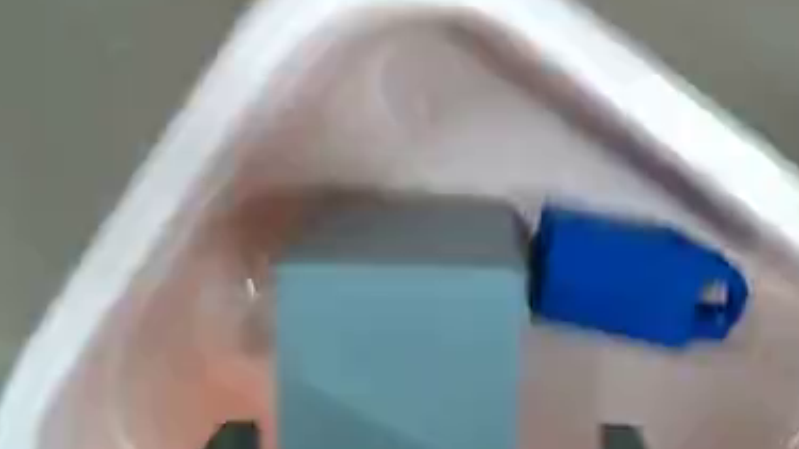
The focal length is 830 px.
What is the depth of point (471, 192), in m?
0.370
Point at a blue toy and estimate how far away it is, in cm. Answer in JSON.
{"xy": [640, 281], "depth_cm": 34.2}
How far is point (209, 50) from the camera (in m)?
0.366
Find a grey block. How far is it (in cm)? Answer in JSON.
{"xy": [399, 328], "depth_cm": 27.9}
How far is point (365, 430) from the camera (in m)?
0.284
